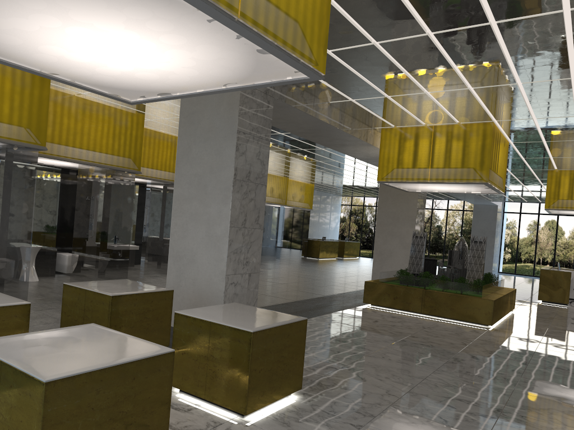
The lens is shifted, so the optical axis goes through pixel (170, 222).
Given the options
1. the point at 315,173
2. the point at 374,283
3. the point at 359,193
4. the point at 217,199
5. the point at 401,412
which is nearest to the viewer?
the point at 401,412

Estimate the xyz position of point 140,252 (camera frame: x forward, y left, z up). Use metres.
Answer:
(23.26, 1.48, -1.49)

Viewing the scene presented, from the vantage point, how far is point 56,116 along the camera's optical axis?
1382cm

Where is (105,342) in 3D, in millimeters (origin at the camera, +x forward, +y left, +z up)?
(4859, 671, -1221)

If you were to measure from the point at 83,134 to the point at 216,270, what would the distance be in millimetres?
6864

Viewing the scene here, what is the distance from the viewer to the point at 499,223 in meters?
38.1

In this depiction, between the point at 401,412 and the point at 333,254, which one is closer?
the point at 401,412

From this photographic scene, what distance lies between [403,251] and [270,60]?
718 inches

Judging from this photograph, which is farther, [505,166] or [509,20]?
[505,166]

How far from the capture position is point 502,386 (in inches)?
327

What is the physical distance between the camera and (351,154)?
18.1 metres

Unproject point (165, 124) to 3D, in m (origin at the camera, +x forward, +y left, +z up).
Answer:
(17.99, 0.20, 3.68)

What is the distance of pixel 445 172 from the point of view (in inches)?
563

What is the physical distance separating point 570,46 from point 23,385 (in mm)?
10120

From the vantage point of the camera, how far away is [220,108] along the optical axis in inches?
401

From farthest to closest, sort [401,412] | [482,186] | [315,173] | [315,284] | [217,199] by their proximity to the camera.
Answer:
[315,173], [315,284], [482,186], [217,199], [401,412]

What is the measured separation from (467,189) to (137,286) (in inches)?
498

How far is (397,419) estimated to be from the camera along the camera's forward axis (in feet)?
21.1

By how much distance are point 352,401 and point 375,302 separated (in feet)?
32.0

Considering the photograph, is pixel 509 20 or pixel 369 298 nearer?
pixel 509 20

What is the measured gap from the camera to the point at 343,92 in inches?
466

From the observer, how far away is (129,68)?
5.52 m

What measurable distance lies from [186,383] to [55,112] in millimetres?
9675
